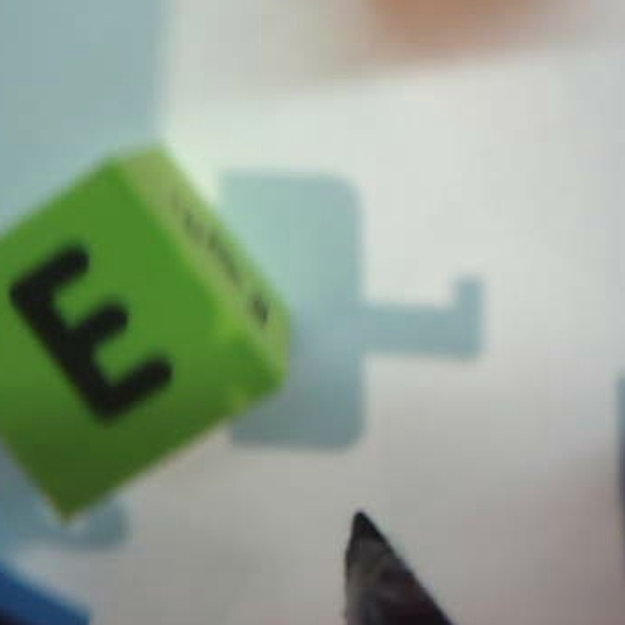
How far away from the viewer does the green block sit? 0.139 m
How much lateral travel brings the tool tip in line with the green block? 0.009 m left
